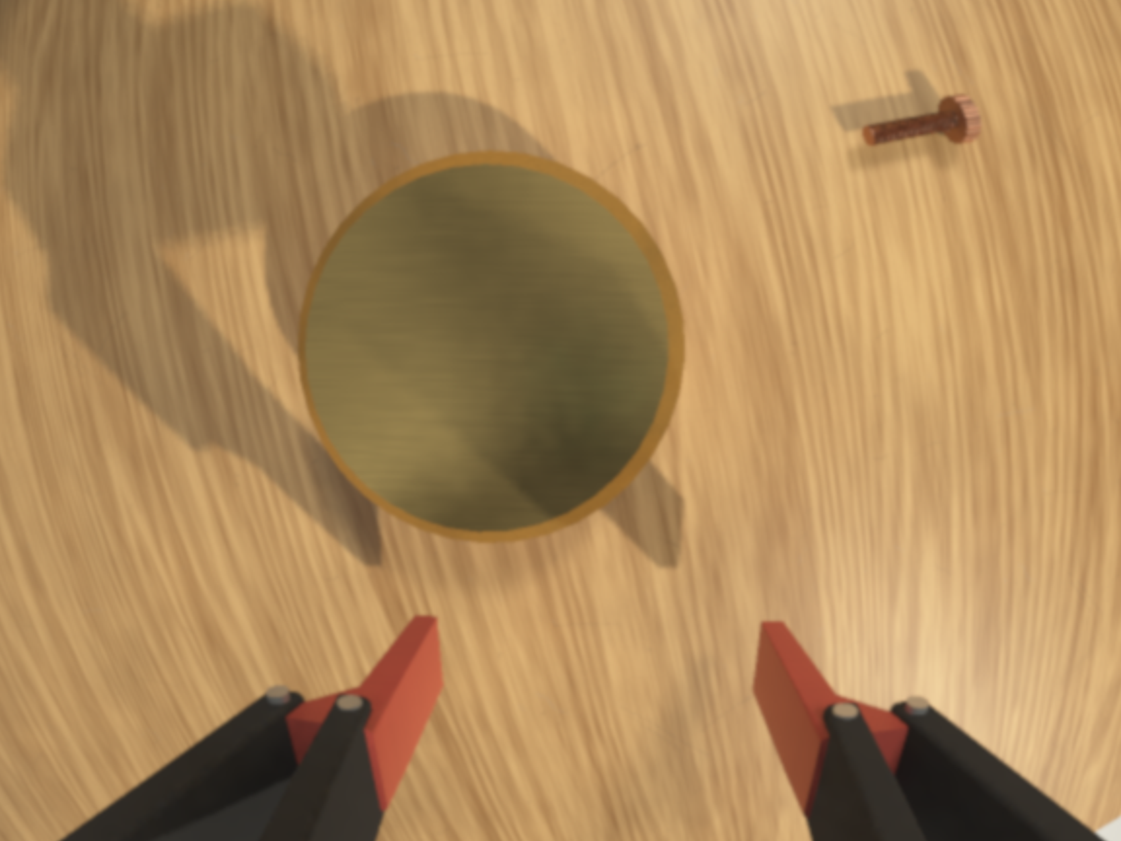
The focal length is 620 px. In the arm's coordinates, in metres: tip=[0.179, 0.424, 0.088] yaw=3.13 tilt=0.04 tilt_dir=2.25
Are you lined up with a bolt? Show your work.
Bolt: pixel (948, 119)
Going straight down, the gripper lands at: (596, 608)
Gap right in the picture: about 0.093 m
Gap up in the picture: about 0.142 m
Picture right, in the arm's axes = (cos(yaw), sin(yaw)) = (cos(3.13), sin(3.13)) = (-1.000, 0.012)
Picture up, in the arm's axes = (-sin(yaw), cos(yaw)) = (-0.012, -1.000)
Move = gap right * picture right + gap up * picture up = 0.093 * (-1.000, 0.012) + 0.142 * (-0.012, -1.000) = (-0.095, -0.141) m
New position = tip + move = (0.179, 0.424) + (-0.095, -0.141) = (0.084, 0.283) m
Length of the move = sqrt((-0.095)^2 + (-0.141)^2) = 0.170 m
Lined up (within 0.02 m)? 0.170 >= 0.02, so no
